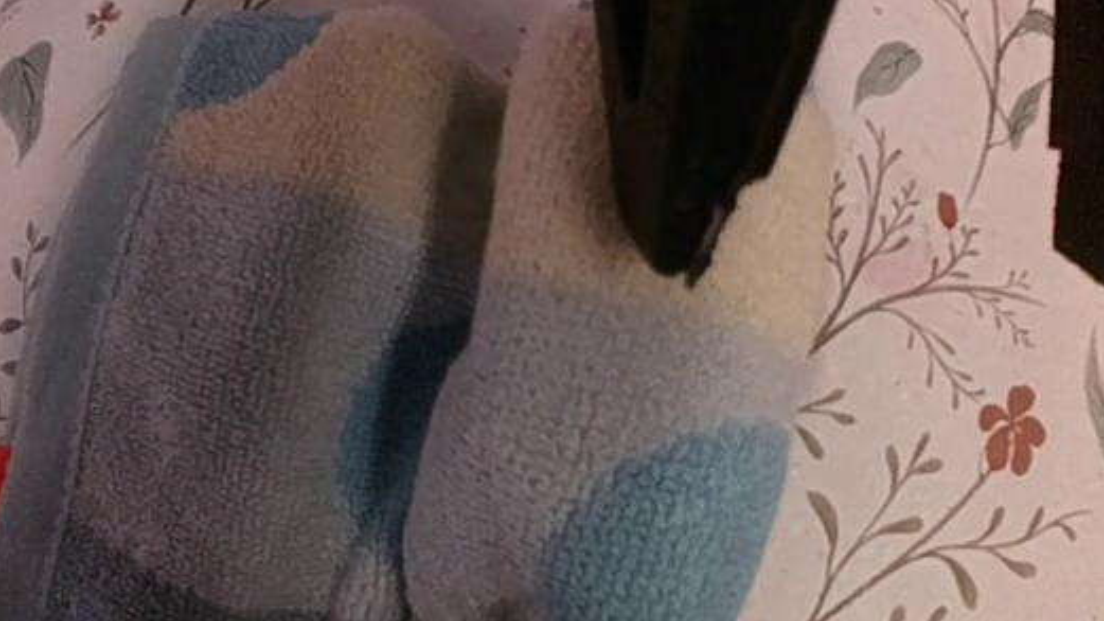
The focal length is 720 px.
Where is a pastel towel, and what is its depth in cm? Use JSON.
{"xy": [609, 450], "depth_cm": 7.4}
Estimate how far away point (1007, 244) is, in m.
0.14
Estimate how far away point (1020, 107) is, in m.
0.15
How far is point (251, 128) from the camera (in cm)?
9.6
